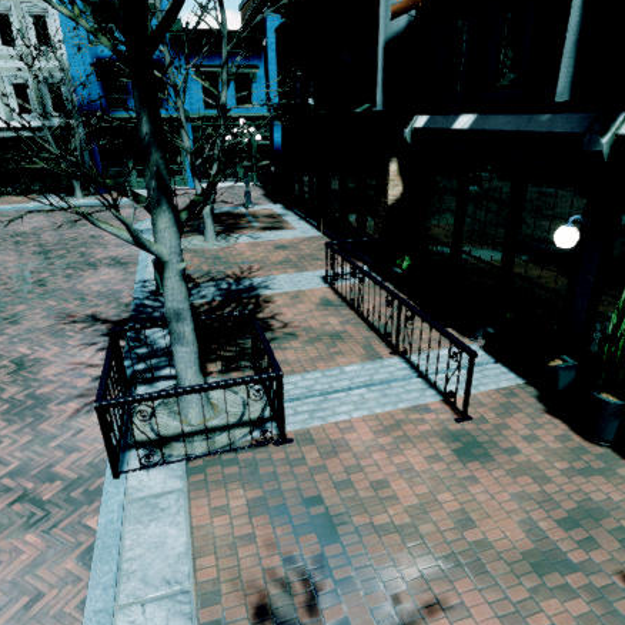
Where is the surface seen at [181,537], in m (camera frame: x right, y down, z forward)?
(-1.29, 2.22, 4.47)

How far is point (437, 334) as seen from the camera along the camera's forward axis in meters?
8.56

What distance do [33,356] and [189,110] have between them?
21.1 m

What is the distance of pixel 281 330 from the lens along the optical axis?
29.1 ft

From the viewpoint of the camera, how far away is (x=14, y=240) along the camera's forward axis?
16553mm

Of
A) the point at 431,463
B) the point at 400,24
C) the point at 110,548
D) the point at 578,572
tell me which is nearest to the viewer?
the point at 578,572

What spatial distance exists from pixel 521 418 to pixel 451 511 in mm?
2080

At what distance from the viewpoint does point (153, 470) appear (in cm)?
535

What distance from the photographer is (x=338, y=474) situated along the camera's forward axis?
5.25 metres

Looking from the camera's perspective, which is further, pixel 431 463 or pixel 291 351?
pixel 291 351

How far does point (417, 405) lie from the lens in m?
6.47

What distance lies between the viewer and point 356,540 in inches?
174

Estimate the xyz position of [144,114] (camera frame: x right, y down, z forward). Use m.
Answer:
(-1.78, -2.10, 4.93)

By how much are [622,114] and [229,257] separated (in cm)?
1022

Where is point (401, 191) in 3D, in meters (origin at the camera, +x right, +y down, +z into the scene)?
(2.12, -2.85, 10.88)

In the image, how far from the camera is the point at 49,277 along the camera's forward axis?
12563 mm

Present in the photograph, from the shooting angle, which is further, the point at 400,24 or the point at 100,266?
the point at 100,266

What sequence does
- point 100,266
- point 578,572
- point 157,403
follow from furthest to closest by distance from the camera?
point 100,266
point 157,403
point 578,572

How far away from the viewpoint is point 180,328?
18.8 feet

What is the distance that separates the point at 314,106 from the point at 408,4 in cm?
669

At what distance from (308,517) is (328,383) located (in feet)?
8.44

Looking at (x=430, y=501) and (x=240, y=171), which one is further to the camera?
(x=240, y=171)

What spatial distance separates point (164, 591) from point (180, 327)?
2.88m
